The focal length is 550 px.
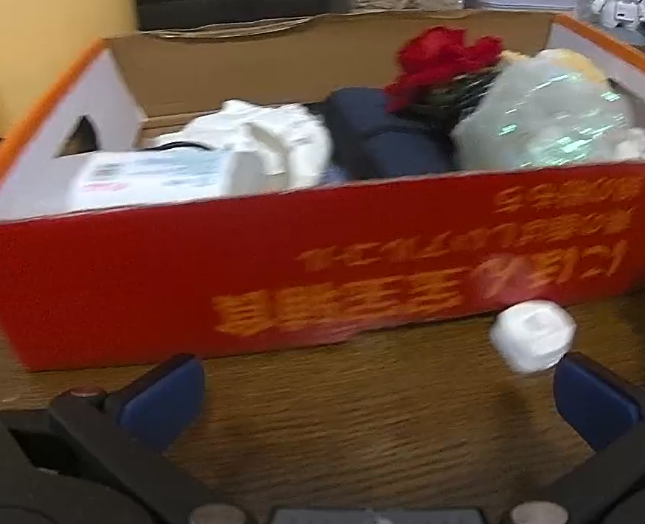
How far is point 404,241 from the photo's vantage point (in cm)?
17.3

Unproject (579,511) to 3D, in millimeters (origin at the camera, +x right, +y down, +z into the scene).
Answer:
(32, 33, 60)

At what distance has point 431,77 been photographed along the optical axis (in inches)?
9.07

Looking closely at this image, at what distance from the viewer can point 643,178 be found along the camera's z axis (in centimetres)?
17.0

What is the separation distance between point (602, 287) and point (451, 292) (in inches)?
2.73

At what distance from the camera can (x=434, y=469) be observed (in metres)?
0.160

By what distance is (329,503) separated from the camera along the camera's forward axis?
0.153m

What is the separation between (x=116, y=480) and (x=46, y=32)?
36.1 centimetres

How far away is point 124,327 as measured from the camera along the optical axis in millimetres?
184

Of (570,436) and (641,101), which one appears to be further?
(641,101)

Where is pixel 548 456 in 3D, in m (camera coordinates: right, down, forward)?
(0.070, 0.064, 0.158)

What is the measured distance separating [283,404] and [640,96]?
25.8 centimetres

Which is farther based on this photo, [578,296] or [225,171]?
[578,296]

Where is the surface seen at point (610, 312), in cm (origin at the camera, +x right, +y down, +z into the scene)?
(11.8, 2.3, 20.5)

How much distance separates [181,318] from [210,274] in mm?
23

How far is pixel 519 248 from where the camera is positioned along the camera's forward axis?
183mm

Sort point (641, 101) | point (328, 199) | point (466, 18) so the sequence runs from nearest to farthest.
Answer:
point (328, 199) < point (641, 101) < point (466, 18)

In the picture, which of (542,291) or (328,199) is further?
(542,291)

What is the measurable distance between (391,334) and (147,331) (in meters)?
0.090

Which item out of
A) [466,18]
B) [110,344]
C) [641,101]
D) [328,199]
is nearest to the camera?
[328,199]

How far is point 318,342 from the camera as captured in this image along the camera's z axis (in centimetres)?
20.0

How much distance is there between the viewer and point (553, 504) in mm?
61

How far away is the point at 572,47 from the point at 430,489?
1.032 ft
